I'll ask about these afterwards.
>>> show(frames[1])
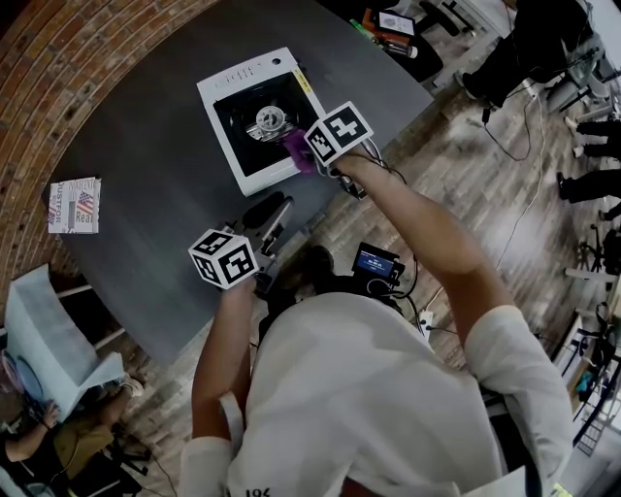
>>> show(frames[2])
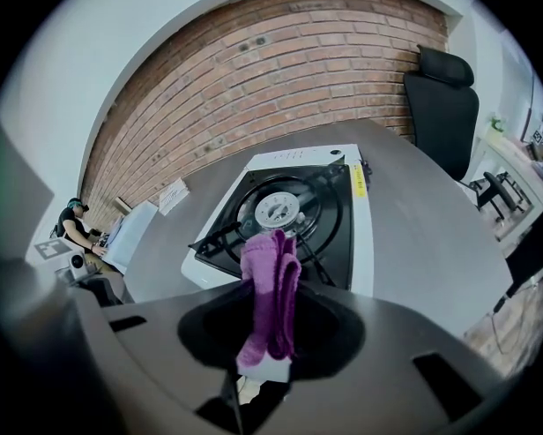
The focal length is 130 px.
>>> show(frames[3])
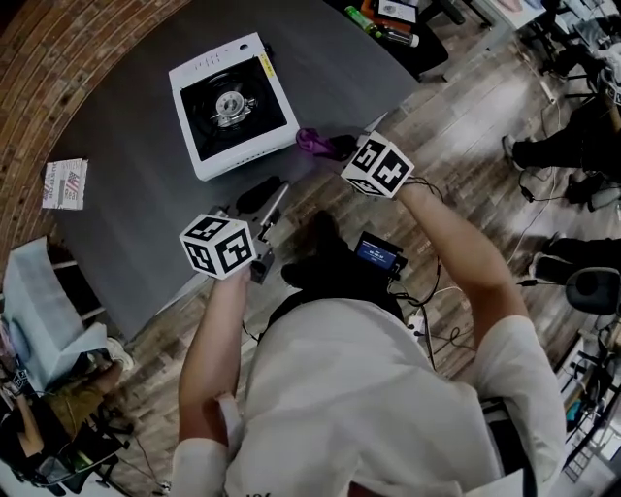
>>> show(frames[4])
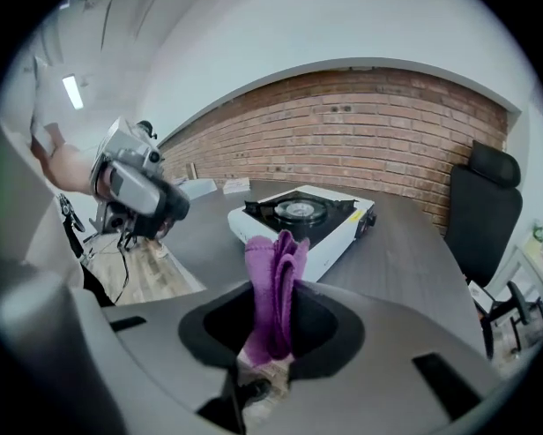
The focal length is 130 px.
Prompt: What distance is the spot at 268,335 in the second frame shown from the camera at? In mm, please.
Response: Its depth is about 77 millimetres.

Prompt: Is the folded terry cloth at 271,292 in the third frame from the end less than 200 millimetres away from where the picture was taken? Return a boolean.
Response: True

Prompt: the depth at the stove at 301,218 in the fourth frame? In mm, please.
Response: Estimated at 275 millimetres.

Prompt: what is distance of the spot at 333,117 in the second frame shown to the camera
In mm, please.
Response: Roughly 520 millimetres from the viewpoint.

